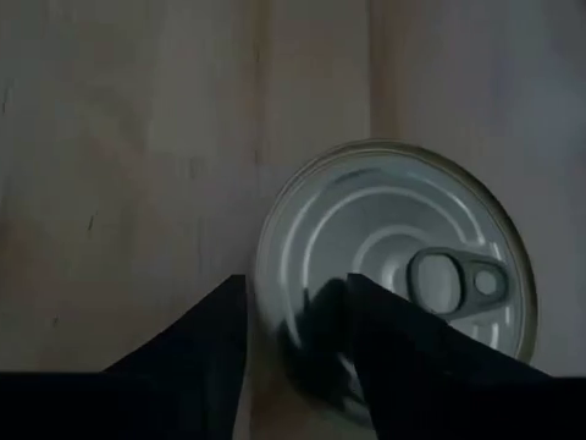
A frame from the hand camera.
Report the depth value at the spot at 457,113. (Unit: centimeters)
18.4
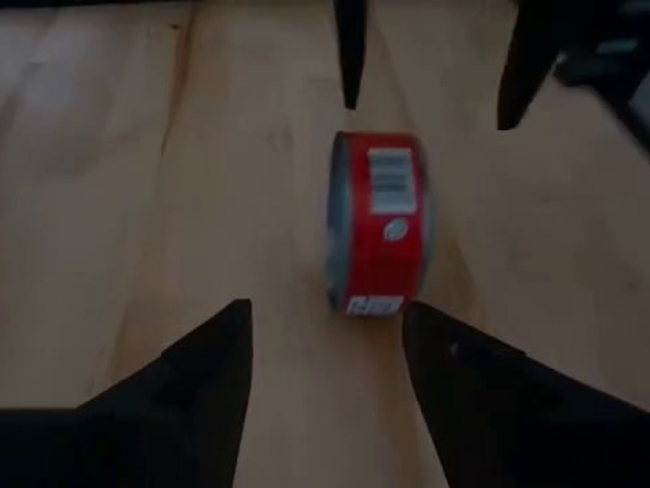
Report the depth value at the spot at 348,353. (Unit: centimeters)
21.3
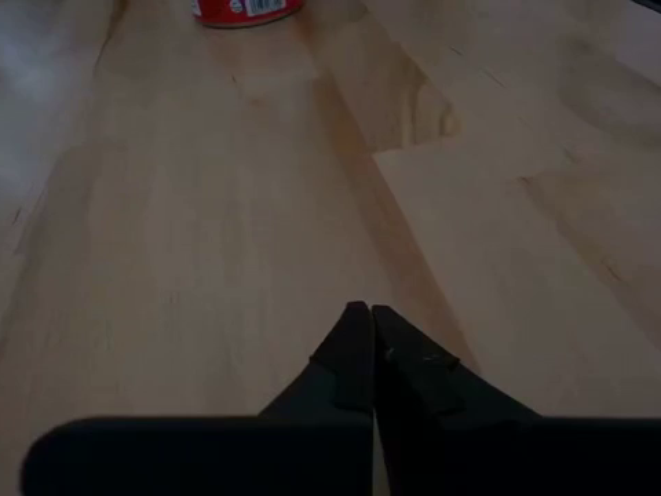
Report the depth value at the spot at 559,287. (Unit: centimeters)
13.2
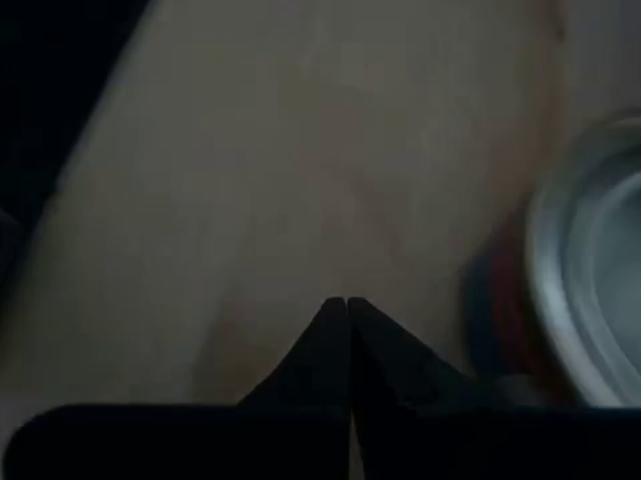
Report the depth value at the spot at 405,238. (Unit: centimeters)
13.3
